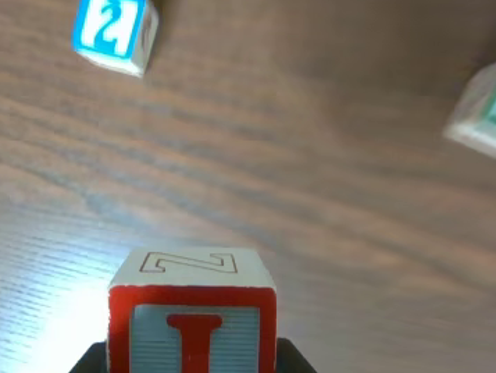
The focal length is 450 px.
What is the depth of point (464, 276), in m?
0.219
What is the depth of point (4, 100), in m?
0.244
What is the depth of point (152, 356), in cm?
7.9
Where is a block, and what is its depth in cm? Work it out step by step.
Pixel: (192, 333)
Edge pixels: (109, 345), (274, 345)
Size in the image = 274 - 109 = 165 px
Actual size ≈ 2.9 cm
Depth = focal length × actual size / size in the image = 450 × 2.9 / 165 = 7.9 cm
